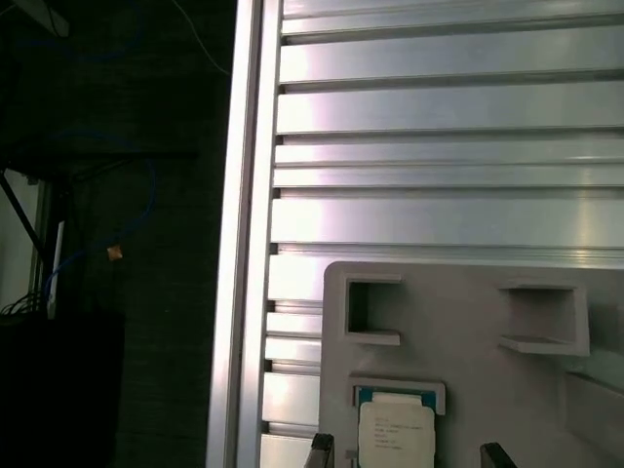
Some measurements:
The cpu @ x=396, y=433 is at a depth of 23.2 centimetres.
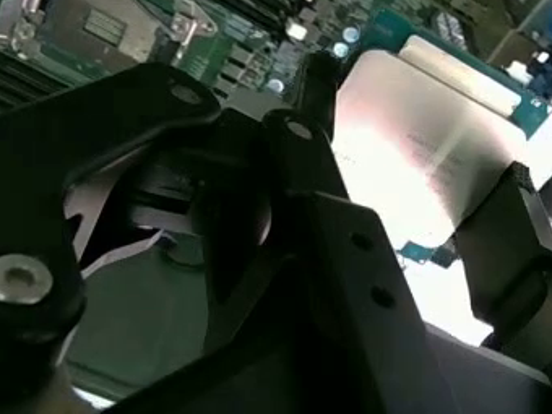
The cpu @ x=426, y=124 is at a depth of 14.5 centimetres.
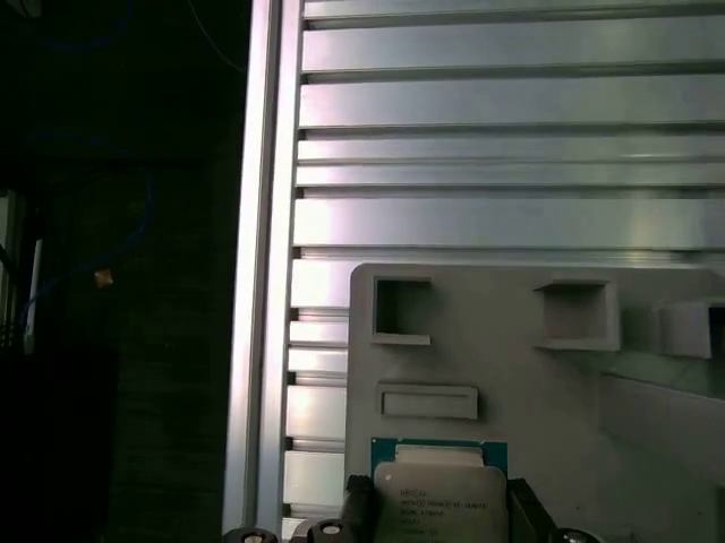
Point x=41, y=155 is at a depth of 125.2 centimetres.
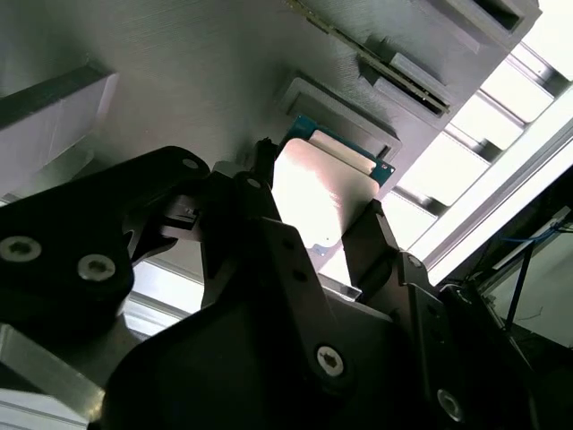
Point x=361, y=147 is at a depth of 16.2 centimetres.
